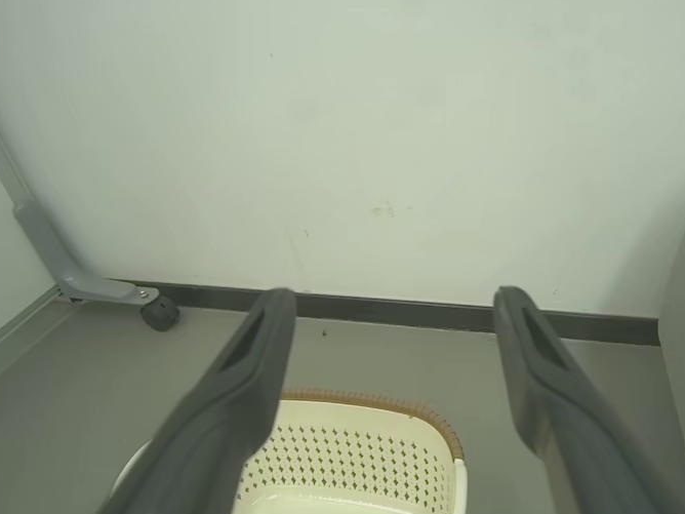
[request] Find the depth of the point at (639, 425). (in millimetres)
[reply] 556
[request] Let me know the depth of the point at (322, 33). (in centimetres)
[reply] 59.8
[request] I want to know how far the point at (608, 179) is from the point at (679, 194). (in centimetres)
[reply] 8.2
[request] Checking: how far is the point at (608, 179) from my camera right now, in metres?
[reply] 0.557
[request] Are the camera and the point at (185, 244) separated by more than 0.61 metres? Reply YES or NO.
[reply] YES
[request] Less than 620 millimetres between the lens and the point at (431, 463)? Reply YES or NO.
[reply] YES
